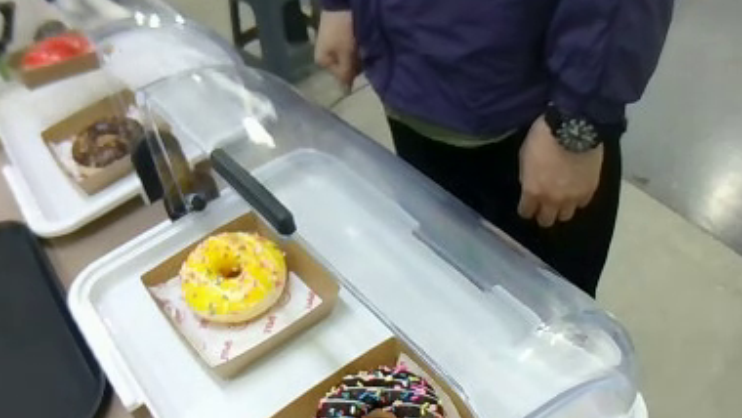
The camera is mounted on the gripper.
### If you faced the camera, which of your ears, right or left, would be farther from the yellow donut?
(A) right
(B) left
B

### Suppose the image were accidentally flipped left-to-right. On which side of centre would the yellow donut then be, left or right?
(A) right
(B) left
A

